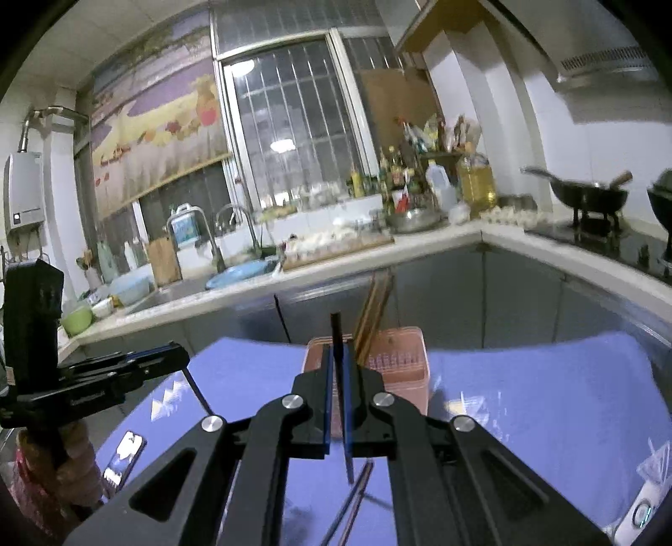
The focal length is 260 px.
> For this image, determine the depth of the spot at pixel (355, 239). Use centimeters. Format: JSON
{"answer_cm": 89.2}
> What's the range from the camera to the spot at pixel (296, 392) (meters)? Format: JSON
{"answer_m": 0.087}
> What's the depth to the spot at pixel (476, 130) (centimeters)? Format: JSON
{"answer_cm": 92.5}
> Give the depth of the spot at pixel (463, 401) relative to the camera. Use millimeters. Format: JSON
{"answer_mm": 340}
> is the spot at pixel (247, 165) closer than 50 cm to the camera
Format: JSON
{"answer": false}
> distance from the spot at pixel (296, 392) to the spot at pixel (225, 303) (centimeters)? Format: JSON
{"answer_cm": 78.9}
